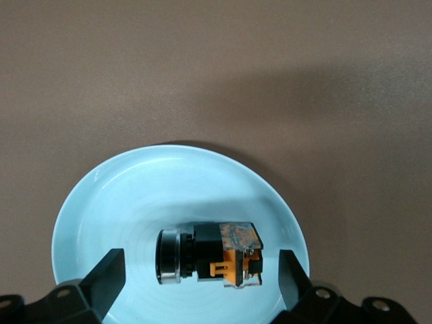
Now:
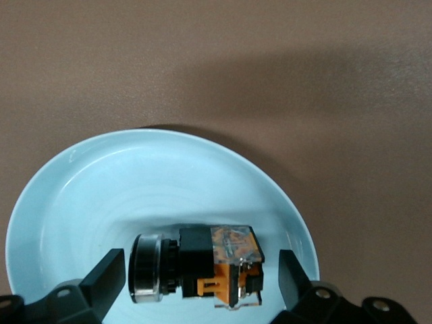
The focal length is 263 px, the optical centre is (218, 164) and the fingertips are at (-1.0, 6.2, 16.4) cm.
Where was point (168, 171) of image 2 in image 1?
[184, 178]
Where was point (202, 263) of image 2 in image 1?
[213, 249]
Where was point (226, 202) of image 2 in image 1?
[231, 203]
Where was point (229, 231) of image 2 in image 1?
[235, 226]
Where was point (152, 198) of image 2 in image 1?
[171, 200]
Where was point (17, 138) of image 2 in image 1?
[60, 153]
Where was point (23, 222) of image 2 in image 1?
[65, 223]
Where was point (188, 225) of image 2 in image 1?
[201, 222]
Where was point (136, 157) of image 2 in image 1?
[158, 167]
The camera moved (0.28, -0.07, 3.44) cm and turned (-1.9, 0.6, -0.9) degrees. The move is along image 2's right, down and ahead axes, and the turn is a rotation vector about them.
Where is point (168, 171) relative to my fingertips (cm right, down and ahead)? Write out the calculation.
In image 1: (184, 178)
Lens distortion: small
Corrected for the turn = (184, 178) rotated by (1.9, -0.6, 0.9) degrees = (181, 169)
Parallax in x = 181 - 168 = 13 px
Pixels from centre = 181 - 218 = -37 px
Depth = (focal length * move right - pixels from centre * move ahead) / parallax = (263 * 0.28 - (-37) * 3.44) / 13 = (73.64 - (-127.28)) / 13 = 200.92 / 13 = 15.5 cm
Right of the camera = (x - centre x) * depth / focal length = (168 - 218) * 15.5 / 263 = -2.9 cm
Down from the camera = (y - centre y) * depth / focal length = (171 - 164) * 15.5 / 263 = 0.4 cm
From the fingertips = (right, down, depth) - fingertips = (-2.9, 0.4, 15.5) - (-1.0, 6.2, 16.4) = (-1.9, -5.8, -0.9) cm
Between the fingers? no
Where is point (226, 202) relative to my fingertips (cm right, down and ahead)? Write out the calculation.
In image 1: (231, 203)
Lens distortion: small
Corrected for the turn = (231, 203) rotated by (1.9, -0.6, 0.9) degrees = (228, 194)
Parallax in y = 194 - 202 = -8 px, too small to triangulate
Depth by eye ~ 14.9 cm
Right of the camera = (x - centre x) * depth / focal length = (226 - 218) * 14.9 / 263 = 0.5 cm
Down from the camera = (y - centre y) * depth / focal length = (202 - 164) * 14.9 / 263 = 2.2 cm
From the fingertips = (right, down, depth) - fingertips = (0.5, 2.2, 14.9) - (-1.0, 6.2, 16.4) = (1.5, -4.0, -1.5) cm
Between the fingers? no
